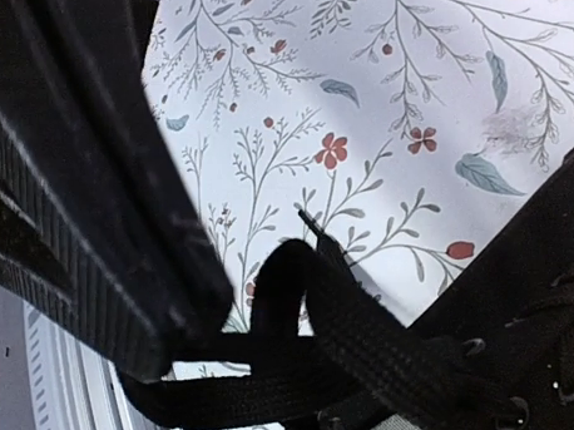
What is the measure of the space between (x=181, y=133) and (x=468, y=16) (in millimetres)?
197

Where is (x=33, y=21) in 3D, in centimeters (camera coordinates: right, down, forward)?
(-3.6, -2.7, 4.8)

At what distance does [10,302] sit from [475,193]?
16.52 inches

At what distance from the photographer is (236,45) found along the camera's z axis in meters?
0.290

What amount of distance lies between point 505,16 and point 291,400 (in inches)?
7.82

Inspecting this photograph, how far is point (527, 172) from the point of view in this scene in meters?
0.150

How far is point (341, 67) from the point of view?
8.86 inches

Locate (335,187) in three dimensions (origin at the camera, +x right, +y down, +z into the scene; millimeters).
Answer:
(23, -13, 199)

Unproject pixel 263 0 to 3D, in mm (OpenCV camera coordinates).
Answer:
(-19, -162, 295)

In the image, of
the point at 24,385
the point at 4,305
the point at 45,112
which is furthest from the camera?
the point at 4,305

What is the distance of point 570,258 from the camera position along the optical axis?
0.312 feet

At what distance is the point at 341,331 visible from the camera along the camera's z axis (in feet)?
0.231

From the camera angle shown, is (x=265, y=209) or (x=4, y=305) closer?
(x=265, y=209)

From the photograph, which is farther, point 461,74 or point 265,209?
point 265,209

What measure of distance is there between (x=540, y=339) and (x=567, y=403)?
0.017 m

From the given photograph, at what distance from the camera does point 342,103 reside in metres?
0.215

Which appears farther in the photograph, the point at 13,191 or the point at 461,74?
the point at 461,74

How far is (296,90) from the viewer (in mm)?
238

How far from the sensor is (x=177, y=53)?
33.7cm

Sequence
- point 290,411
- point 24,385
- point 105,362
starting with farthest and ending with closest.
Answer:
1. point 24,385
2. point 105,362
3. point 290,411

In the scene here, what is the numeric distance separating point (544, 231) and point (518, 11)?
13.0 centimetres

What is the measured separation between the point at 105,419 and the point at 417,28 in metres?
0.293

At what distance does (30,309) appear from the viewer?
0.331m
